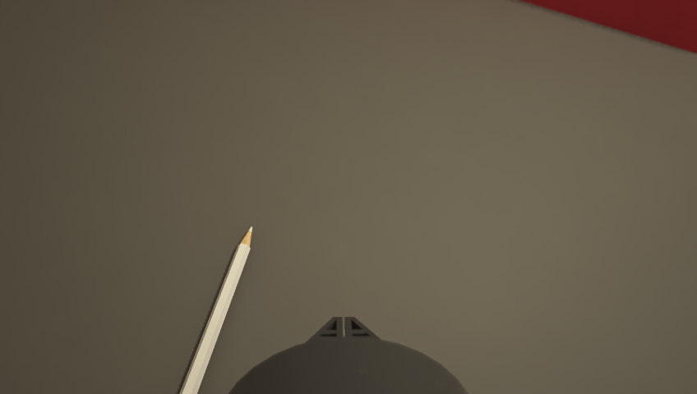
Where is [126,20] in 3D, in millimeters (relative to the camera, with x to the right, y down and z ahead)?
(-194, -156, 355)

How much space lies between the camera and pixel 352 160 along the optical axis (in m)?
0.29

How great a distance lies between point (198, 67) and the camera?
329 millimetres

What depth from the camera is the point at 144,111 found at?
0.29 metres

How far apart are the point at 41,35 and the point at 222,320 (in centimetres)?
29.1

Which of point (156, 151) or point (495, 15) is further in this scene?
point (495, 15)

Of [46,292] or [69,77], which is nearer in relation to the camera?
[46,292]

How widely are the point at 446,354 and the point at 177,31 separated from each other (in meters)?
0.34

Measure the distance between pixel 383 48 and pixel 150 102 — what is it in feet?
0.72

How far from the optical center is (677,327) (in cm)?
24.6

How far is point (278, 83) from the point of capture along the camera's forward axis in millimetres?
333

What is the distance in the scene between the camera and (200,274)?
0.22 meters

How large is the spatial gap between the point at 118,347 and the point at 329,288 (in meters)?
0.10

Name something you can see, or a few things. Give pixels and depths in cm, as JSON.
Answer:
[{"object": "pencil", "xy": [216, 318], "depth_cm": 19.8}]

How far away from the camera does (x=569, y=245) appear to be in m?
0.27

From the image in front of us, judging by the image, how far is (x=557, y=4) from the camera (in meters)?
0.51

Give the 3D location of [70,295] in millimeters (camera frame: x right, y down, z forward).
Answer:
(-138, 49, 201)

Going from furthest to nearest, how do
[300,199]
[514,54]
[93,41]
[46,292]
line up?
[514,54] > [93,41] > [300,199] > [46,292]
